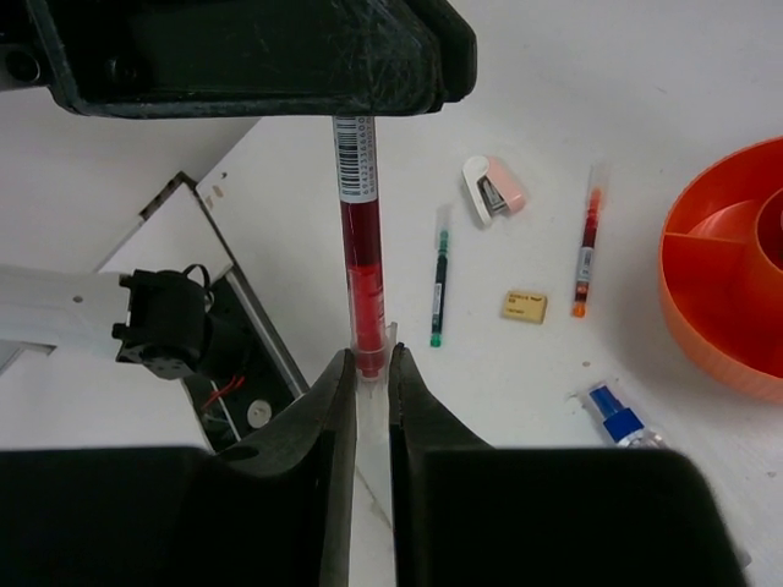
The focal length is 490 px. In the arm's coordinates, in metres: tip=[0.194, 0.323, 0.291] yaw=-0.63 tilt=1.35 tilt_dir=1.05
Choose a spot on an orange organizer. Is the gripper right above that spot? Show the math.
Orange organizer: at (722, 241)
Spot straight below the gripper: (377, 359)
Error right in the image ≈ 0.134 m
Error up in the image ≈ 0.098 m
Image right, in the arm's axes = (cos(yaw), sin(yaw)) = (cos(-0.63), sin(-0.63)) = (0.808, -0.589)
Image up, in the arm's axes = (-sin(yaw), cos(yaw)) = (0.589, 0.808)
Move = error right × image right + error up × image up = 0.134 × (0.808, -0.589) + 0.098 × (0.589, 0.808) = (0.166, 0.000) m
Target = tip + move = (0.194, 0.323) + (0.166, 0.000) = (0.360, 0.323) m
Distance to move = √(0.166² + 0.000²) = 0.166 m
Lined up (within 0.02 m)? 0.166 ≥ 0.02, so no
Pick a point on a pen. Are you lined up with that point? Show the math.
Pen: at (600, 174)
Spot straight below the gripper: (377, 359)
Error right in the image ≈ 0.085 m
Error up in the image ≈ 0.228 m
Image right, in the arm's axes = (cos(yaw), sin(yaw)) = (cos(-0.63), sin(-0.63)) = (0.808, -0.589)
Image up, in the arm's axes = (-sin(yaw), cos(yaw)) = (0.589, 0.808)
Move = error right × image right + error up × image up = 0.085 × (0.808, -0.589) + 0.228 × (0.589, 0.808) = (0.203, 0.134) m
Target = tip + move = (0.194, 0.323) + (0.203, 0.134) = (0.397, 0.457) m
Distance to move = √(0.203² + 0.134²) = 0.243 m
Lined up (within 0.02 m)? 0.243 ≥ 0.02, so no
